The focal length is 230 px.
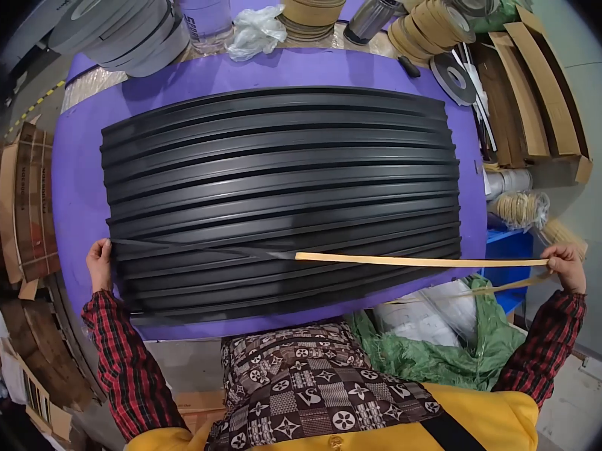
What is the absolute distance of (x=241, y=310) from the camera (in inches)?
16.32

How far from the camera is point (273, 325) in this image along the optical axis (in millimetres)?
457

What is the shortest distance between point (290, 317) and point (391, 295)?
0.24 meters

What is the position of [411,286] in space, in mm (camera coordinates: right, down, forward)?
(266, 143, 497)

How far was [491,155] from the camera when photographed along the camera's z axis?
1095 mm

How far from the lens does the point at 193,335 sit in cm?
42.2

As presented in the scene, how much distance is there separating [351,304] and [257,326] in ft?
0.69

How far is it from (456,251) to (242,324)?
0.55m

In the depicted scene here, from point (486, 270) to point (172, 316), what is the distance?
54.93 inches

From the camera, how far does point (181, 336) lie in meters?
0.41

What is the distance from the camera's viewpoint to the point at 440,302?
0.99 meters

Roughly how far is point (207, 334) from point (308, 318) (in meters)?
0.23

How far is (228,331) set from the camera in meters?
0.44

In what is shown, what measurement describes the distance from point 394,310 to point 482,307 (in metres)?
0.46

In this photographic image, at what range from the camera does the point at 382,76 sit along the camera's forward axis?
0.43 meters

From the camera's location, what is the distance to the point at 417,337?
94.1 cm

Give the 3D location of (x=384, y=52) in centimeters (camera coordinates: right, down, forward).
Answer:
(21.0, -44.8, 44.2)

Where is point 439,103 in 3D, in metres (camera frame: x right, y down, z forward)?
(0.351, -0.318, 0.454)
